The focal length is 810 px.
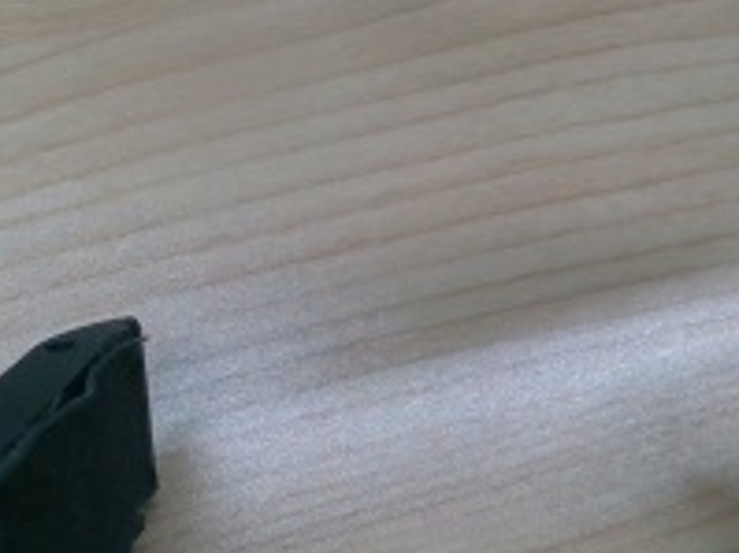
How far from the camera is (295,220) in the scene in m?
0.124

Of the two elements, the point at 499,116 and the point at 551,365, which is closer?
the point at 551,365

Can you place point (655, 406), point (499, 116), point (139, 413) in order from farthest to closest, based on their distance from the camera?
1. point (499, 116)
2. point (655, 406)
3. point (139, 413)

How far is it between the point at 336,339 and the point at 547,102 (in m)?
0.057

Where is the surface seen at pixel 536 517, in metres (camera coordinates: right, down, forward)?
(0.021, 0.031, 0.101)

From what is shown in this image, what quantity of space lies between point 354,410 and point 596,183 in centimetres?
5.4

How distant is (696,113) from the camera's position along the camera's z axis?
0.137m

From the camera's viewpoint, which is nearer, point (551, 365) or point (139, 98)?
point (551, 365)

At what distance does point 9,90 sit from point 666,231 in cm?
10.9

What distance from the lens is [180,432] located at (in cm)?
10.6

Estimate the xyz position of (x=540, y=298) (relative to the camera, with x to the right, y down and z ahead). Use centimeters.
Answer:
(2.5, 0.3, 11.8)

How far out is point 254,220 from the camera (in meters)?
0.124

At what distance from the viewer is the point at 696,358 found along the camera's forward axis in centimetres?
11.4

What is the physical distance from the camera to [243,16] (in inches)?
5.76

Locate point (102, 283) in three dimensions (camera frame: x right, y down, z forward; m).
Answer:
(-0.039, 0.001, 0.118)

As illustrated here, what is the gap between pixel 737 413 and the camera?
109 mm

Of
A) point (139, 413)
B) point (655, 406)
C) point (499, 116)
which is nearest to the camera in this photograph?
point (139, 413)

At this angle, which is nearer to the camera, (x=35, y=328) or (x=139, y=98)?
(x=35, y=328)

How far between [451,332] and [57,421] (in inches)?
2.34

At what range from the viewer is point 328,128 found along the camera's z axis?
0.438 feet

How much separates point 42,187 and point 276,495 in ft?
0.203

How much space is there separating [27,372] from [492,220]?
0.073m

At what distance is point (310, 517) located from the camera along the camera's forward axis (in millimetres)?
101
